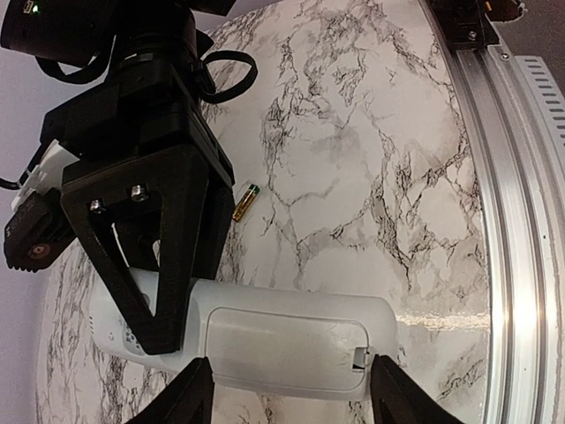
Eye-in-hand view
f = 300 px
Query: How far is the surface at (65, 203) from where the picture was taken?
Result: 4.0 in, roughly.
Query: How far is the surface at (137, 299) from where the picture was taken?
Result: 4.1 in, roughly.
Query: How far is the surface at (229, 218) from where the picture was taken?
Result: 6.1 in, roughly.
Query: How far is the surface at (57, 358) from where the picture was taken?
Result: 14.8 in, roughly.
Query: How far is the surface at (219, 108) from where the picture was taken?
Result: 15.9 in, roughly.
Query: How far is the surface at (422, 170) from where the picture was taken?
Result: 9.7 in, roughly.
